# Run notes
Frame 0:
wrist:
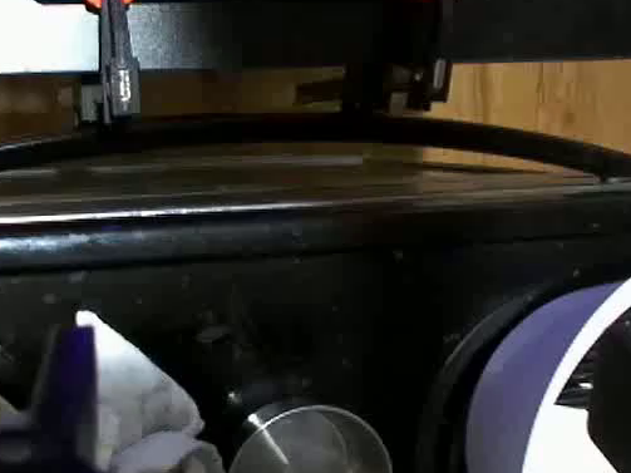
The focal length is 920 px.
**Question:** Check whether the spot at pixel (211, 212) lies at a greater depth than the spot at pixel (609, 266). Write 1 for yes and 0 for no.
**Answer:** 0

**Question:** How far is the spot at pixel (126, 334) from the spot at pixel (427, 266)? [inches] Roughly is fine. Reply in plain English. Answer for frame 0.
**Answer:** approx 8 in

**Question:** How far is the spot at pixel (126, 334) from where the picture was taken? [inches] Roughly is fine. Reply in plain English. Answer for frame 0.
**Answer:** Looks like 21 in.

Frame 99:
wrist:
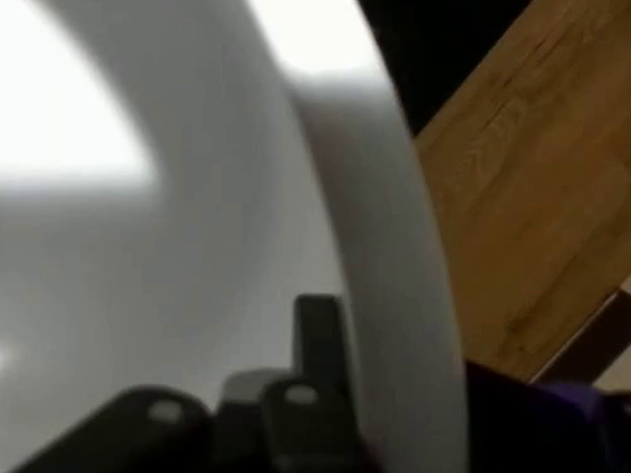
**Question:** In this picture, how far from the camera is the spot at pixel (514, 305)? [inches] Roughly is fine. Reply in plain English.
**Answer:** Roughly 67 in from the viewpoint.

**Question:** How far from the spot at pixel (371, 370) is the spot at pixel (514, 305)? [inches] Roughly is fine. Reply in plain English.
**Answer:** That's roughly 64 in.

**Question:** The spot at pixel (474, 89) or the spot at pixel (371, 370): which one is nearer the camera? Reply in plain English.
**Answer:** The closer one is the spot at pixel (371, 370).

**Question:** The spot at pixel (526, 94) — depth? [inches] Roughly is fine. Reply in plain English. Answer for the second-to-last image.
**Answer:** The camera is 68 in from the spot at pixel (526, 94).

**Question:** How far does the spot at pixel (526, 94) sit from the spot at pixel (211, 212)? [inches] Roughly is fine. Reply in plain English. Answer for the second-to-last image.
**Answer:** Estimated: 50 in.

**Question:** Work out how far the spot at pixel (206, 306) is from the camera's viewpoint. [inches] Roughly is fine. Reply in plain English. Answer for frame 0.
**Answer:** Somewhere near 22 in.

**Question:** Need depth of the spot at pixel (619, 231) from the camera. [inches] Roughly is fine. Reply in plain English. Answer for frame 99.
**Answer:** I'd say 68 in.

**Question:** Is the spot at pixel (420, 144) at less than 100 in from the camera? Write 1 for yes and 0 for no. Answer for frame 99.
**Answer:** 1

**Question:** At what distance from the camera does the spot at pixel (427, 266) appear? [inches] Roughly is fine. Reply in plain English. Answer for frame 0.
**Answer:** The depth is 24 in.

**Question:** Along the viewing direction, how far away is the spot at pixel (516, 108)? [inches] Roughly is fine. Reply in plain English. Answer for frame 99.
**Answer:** I'd estimate 62 in.

